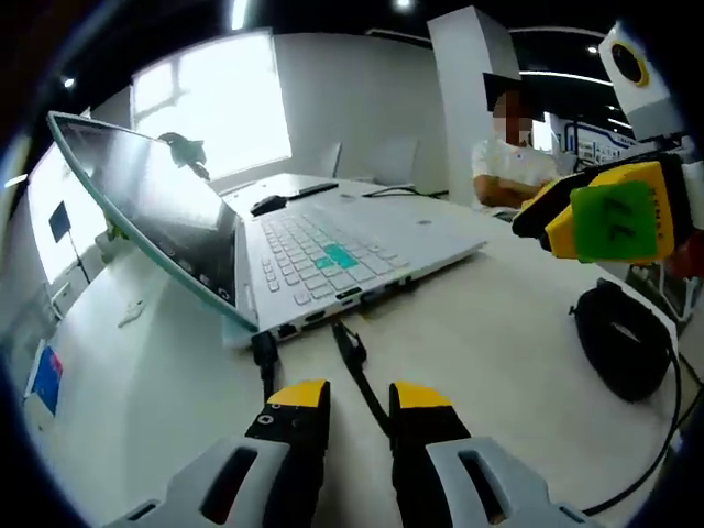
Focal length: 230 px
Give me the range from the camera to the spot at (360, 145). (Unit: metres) 2.45
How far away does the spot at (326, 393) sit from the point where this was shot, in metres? 0.10
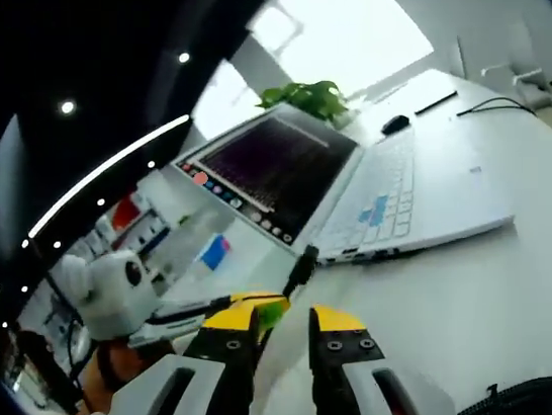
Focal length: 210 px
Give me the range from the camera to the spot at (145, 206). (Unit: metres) 4.25
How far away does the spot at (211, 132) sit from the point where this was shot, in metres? 4.14
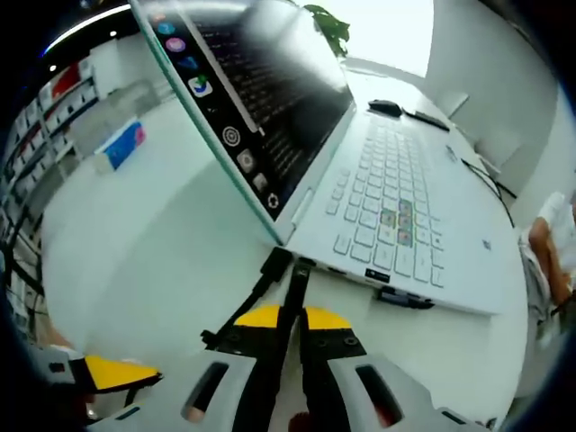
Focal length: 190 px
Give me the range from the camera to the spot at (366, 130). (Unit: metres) 0.27
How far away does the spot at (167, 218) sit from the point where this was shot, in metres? 0.18
